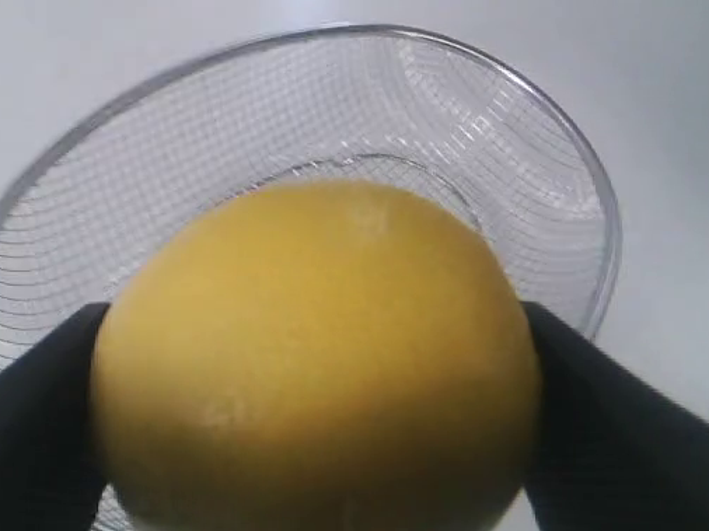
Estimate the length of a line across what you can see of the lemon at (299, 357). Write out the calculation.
Actual size ≈ 6.1 cm
Edge pixels: (94, 357), (535, 357)
Apparent size = 535 - 94 = 441 px
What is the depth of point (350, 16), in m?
0.507
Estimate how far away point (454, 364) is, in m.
0.085
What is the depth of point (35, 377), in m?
0.090
